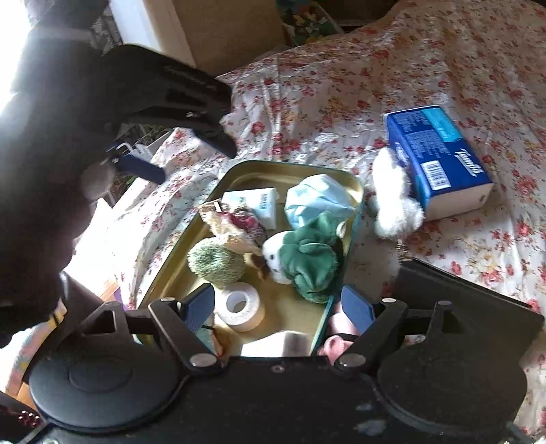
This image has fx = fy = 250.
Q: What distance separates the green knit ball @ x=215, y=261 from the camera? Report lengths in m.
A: 0.253 m
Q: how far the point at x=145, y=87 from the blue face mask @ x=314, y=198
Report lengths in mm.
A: 224 mm
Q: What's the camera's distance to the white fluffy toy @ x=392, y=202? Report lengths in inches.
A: 10.3 in
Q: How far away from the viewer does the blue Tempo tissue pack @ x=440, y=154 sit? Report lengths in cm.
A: 25.2 cm
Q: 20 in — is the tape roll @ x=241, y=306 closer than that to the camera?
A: yes
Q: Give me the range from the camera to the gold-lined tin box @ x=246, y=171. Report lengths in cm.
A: 39.2 cm
